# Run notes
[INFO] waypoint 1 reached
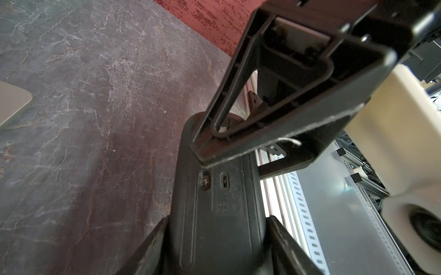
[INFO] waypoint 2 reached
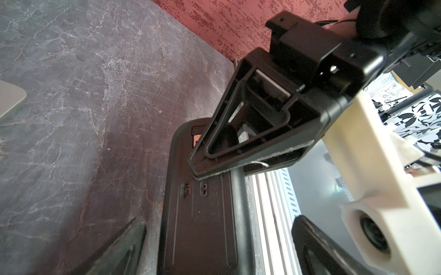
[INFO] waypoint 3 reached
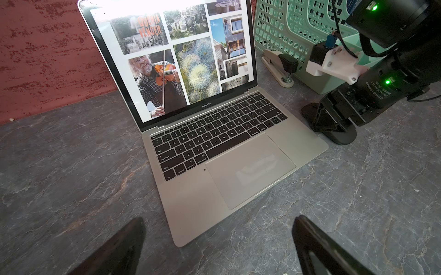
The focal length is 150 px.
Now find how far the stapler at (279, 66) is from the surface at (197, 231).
41.9cm
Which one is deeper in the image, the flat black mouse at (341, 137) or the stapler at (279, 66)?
the stapler
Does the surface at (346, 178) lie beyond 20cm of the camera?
yes
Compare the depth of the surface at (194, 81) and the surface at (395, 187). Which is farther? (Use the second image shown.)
the surface at (194, 81)
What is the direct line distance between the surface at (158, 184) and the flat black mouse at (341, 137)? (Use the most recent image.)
34.9cm
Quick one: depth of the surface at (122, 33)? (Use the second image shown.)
29.9cm
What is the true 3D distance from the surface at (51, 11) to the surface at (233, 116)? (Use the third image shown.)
41.4cm
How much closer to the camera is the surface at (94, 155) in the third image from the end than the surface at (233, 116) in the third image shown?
18.2cm
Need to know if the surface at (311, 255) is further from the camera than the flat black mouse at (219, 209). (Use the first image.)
yes
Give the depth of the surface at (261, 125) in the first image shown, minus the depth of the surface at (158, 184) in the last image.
-18.3cm
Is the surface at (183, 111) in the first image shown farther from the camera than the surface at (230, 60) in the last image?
no
